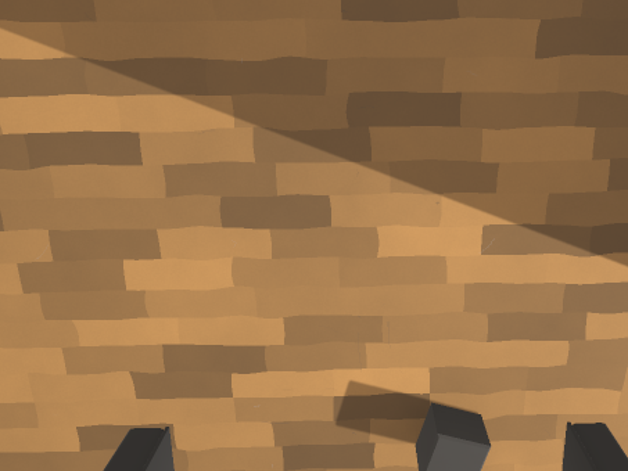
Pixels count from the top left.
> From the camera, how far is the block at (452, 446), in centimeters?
25.0 cm
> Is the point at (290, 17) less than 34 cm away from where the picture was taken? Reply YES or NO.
YES
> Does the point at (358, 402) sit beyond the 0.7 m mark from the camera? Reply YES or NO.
NO
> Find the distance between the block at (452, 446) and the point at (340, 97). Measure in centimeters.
15.6 cm
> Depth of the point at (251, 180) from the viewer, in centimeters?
24.5 cm
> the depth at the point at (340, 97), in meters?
0.232 m
